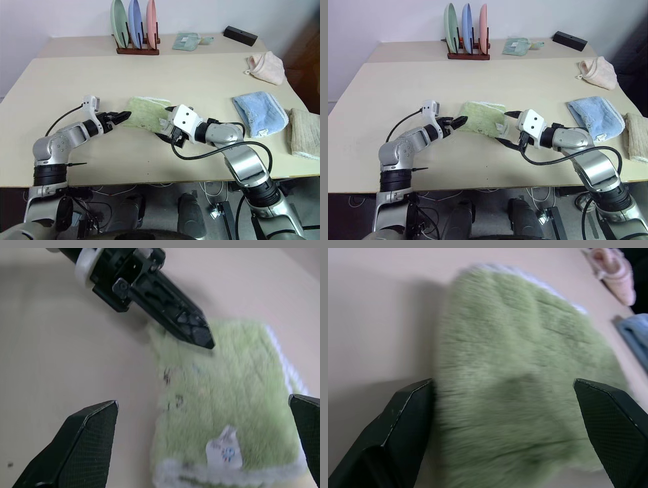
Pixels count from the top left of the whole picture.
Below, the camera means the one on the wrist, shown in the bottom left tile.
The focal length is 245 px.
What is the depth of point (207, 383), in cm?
19.2
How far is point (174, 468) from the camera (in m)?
0.151
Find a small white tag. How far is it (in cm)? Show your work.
Pixel: (224, 449)
Edge pixels: (205, 451), (239, 446)
Size in the image = √((239 - 205)² + (451 - 446)²) = 34 px
True size ≈ 2.3 cm
Distance from the camera = focal length × true size / size in the image = 245 × 2.3 / 34 = 16.6 cm
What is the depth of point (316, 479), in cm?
8.5
